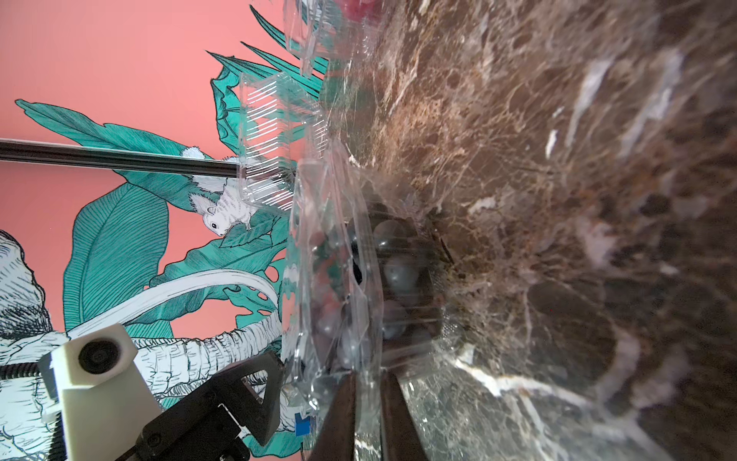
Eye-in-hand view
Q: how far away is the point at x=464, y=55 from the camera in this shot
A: It's roughly 13 cm from the lens.
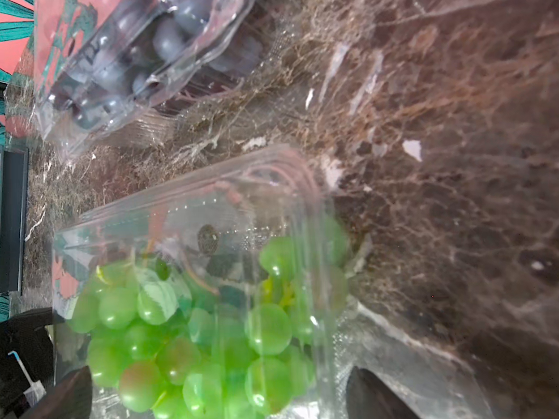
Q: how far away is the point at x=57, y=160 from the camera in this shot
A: It's roughly 35 cm from the lens.
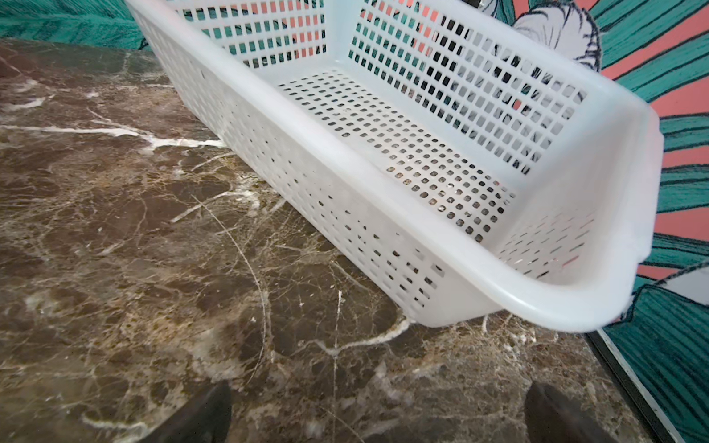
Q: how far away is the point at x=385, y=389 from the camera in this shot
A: It's roughly 16 cm from the lens.
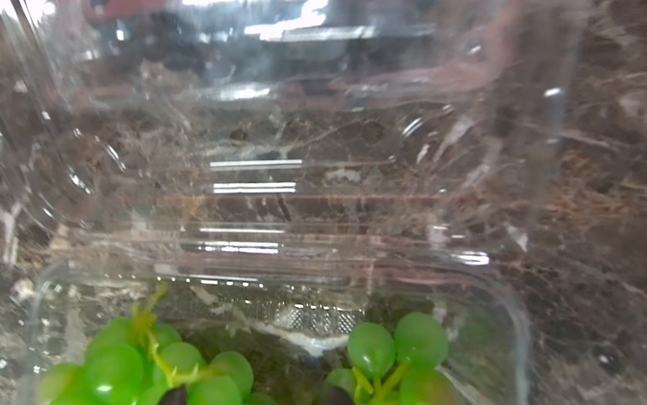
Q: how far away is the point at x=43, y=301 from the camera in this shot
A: It's roughly 19 cm from the lens.
